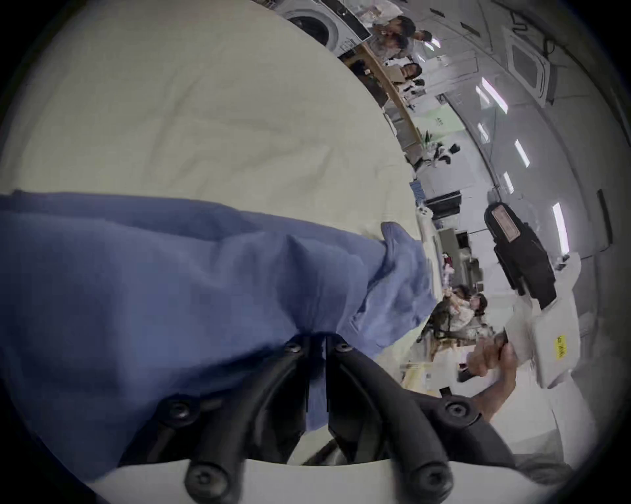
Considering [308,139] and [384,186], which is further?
[384,186]

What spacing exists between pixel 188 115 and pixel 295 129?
10.0 cm

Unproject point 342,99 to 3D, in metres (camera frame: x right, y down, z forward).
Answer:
(0.052, -0.303, 0.288)

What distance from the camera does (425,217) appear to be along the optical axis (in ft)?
1.835

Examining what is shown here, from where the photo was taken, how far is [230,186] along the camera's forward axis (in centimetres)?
9.2

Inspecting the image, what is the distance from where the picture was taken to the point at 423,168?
11.311 ft

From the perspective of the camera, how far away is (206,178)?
83 millimetres

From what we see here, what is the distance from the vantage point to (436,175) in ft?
12.554

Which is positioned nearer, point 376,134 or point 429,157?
point 376,134

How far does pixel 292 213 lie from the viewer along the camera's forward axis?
12.4 centimetres

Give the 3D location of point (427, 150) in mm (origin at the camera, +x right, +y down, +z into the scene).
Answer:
(2410, -2212, 3191)

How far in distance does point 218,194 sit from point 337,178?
0.134 m

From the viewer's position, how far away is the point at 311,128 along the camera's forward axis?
0.170 meters

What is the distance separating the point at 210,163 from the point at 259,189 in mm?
33

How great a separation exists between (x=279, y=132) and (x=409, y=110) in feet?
16.453

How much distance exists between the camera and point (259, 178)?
4.31 inches

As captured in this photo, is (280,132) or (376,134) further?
(376,134)
